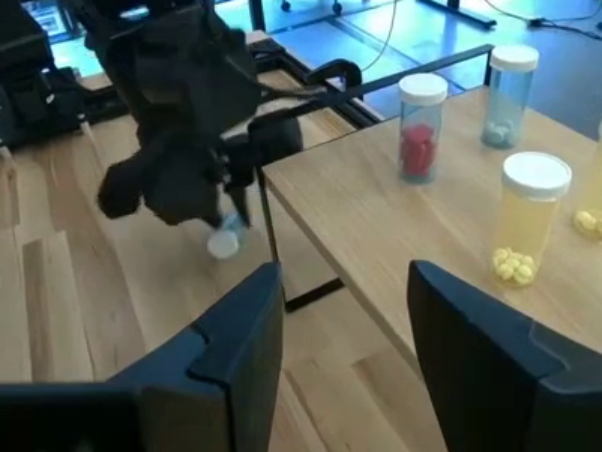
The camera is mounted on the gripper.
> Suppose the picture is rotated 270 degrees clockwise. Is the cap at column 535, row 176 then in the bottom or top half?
top
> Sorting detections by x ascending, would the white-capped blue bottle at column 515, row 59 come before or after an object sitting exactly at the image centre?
after
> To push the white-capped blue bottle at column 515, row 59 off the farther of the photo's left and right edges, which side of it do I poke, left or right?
right
